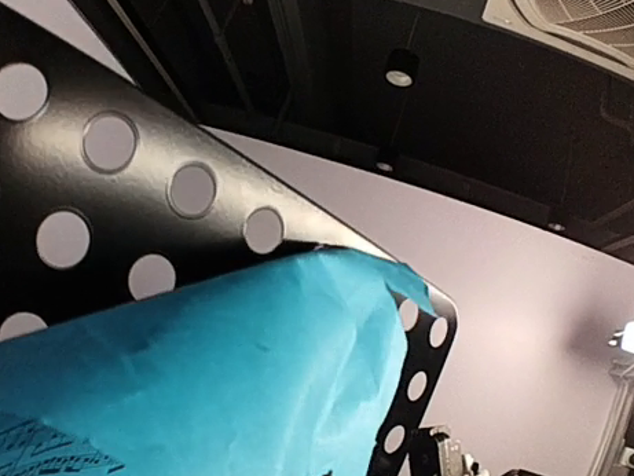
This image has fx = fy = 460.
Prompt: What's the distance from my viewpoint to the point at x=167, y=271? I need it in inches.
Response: 7.6 inches, roughly.

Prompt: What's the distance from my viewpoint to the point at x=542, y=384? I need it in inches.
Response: 28.8 inches, roughly.

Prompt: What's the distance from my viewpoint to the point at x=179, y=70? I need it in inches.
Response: 129.4 inches, roughly.

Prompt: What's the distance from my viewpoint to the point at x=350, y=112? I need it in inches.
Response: 138.0 inches, roughly.

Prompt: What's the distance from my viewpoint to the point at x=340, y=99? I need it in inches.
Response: 133.4 inches, roughly.

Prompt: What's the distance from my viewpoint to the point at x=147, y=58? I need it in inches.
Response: 112.7 inches, roughly.

